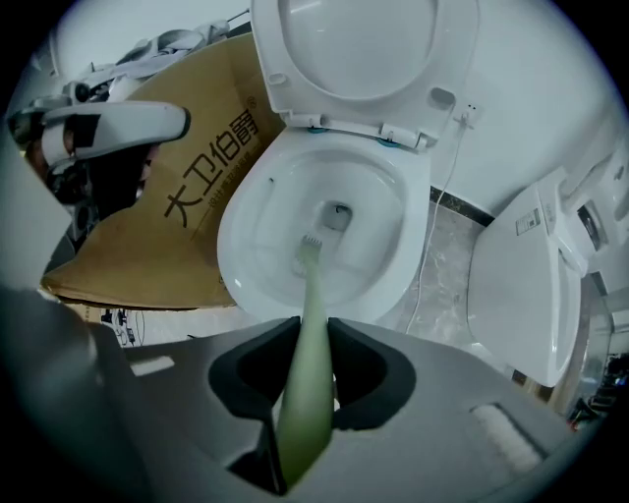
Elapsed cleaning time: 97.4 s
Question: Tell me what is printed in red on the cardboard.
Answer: The large characters printed on the cardboard are black, not red.

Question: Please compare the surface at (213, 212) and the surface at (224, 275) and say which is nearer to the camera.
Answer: The surface at (224, 275) sits closer.

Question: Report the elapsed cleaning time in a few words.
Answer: 97.4 s

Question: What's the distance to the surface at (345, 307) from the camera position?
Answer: 18.9 cm from the camera.

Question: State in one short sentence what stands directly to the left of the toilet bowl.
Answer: A sheet of cardboard is next to the toilet on its left.

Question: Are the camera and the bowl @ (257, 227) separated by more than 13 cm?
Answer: Yes

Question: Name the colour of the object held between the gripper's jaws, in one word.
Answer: Green

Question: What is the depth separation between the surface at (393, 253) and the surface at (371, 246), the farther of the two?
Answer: That's about 12.2 cm.

